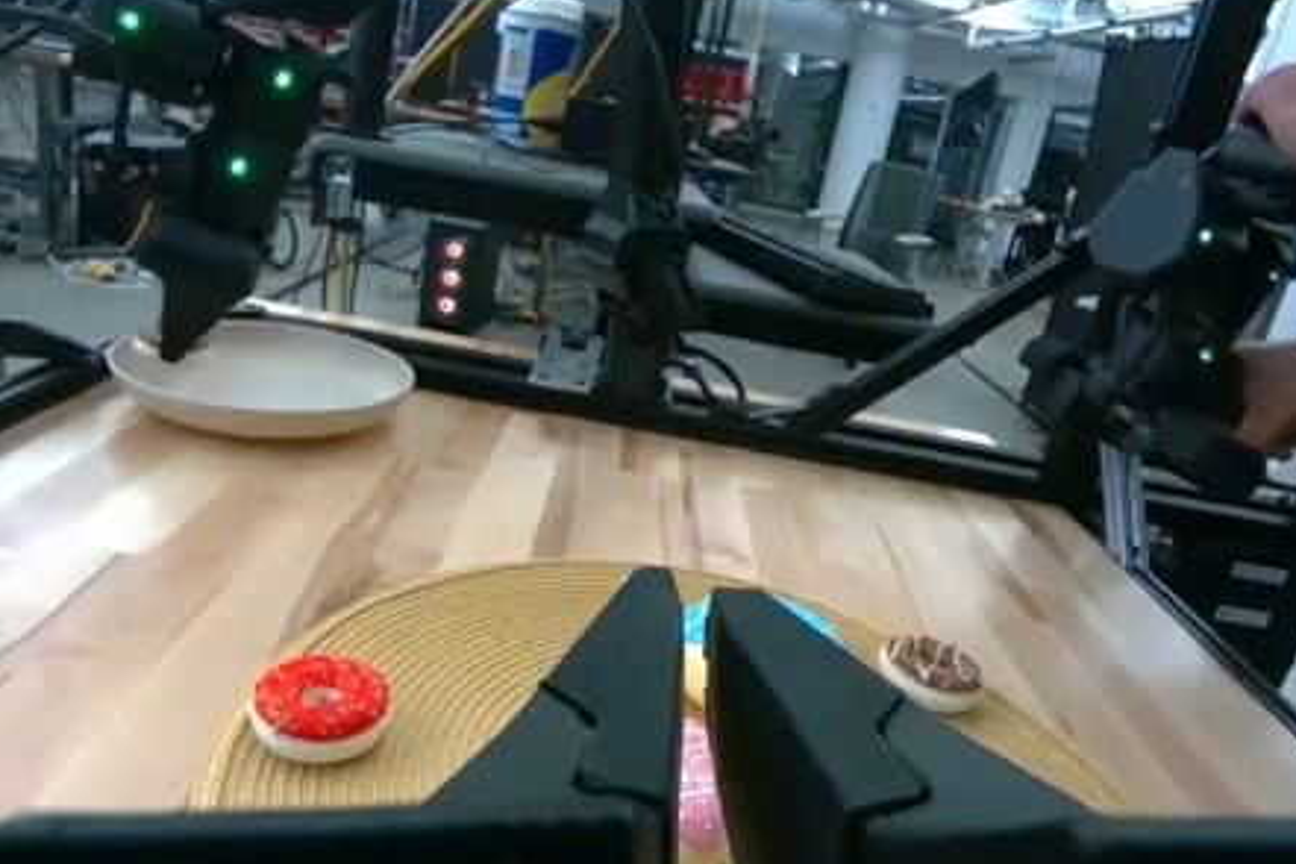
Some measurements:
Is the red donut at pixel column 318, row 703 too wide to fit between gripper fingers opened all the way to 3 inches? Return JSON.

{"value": false}

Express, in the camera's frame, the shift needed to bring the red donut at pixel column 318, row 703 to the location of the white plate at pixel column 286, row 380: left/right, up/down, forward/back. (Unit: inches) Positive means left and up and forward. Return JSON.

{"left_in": 5.0, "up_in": 5.4, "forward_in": 13.3}

